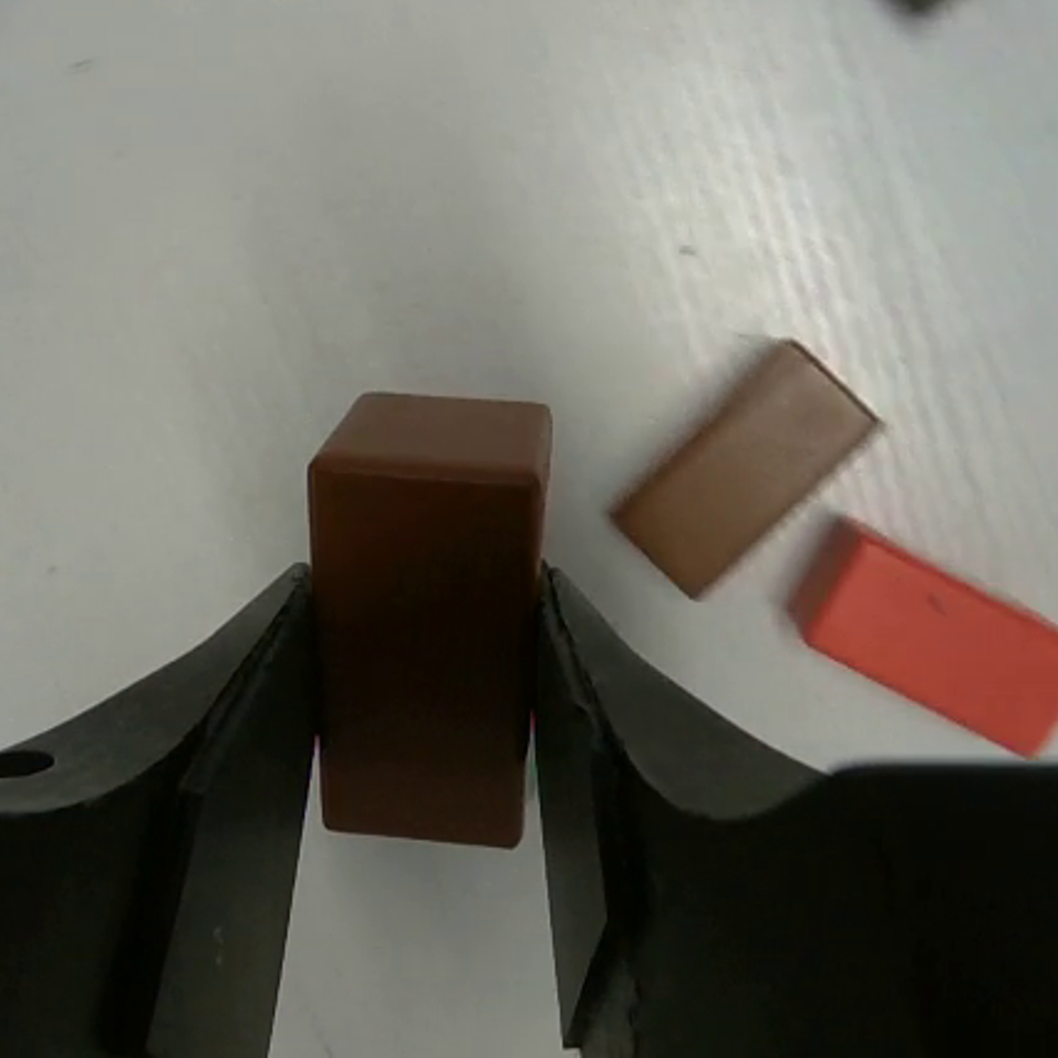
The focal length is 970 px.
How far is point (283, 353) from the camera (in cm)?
26.9
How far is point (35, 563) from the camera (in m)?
0.291
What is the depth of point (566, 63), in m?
0.246
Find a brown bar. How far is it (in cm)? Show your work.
Pixel: (786, 424)
Edge pixels: (652, 560), (834, 378)
Size in pixels = sqrt((834 - 652)**2 + (560 - 378)**2) = 257 px
Physical size ~ 5.8 cm
Depth = focal length * physical size / size in pixels = 970 * 5.8 / 257 = 21.9 cm
